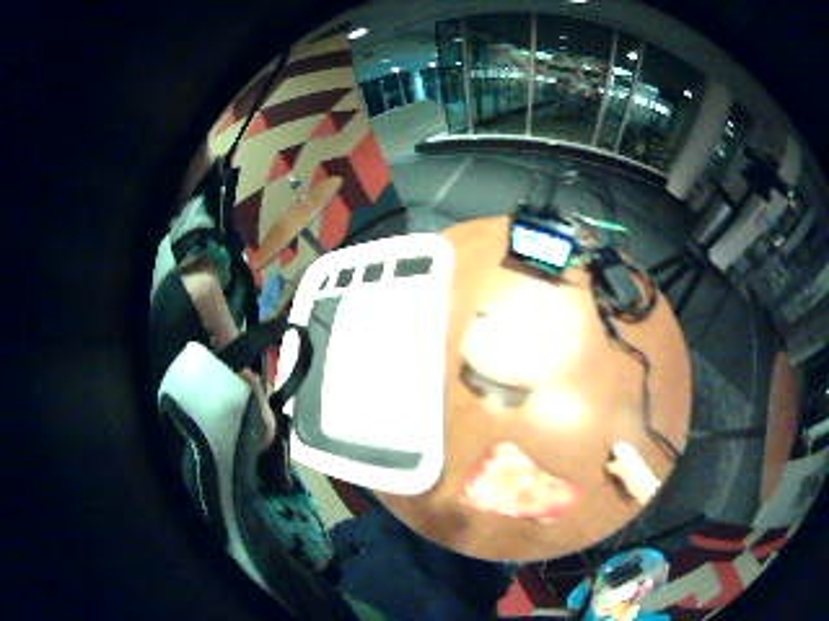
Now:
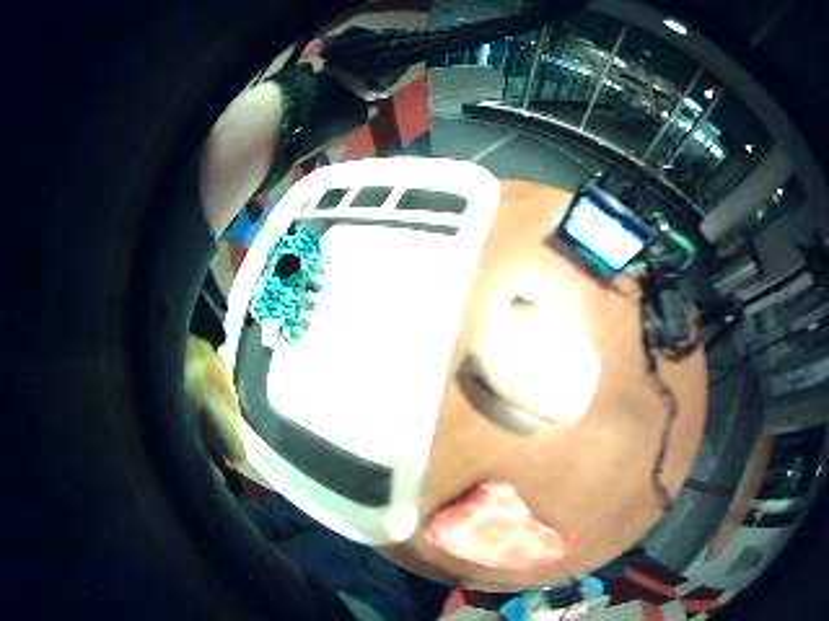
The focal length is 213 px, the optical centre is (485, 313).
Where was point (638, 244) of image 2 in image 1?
[566, 245]
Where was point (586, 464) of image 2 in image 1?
[576, 421]
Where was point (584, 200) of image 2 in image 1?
[516, 226]
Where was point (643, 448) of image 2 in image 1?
[628, 400]
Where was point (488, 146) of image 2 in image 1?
[449, 179]
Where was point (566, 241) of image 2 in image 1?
[517, 259]
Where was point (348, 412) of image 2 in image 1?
[389, 416]
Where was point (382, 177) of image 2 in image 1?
[373, 254]
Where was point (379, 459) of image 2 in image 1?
[416, 444]
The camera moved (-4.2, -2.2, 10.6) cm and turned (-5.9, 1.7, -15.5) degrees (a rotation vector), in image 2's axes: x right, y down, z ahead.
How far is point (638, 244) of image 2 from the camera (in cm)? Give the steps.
Match in image 1: (566, 245)
Lens distortion: too large to triangulate
Estimated depth ~ 22.6 cm
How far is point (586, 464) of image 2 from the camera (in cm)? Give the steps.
Match in image 1: (576, 421)
Lens distortion: too large to triangulate
Estimated depth ~ 21.1 cm
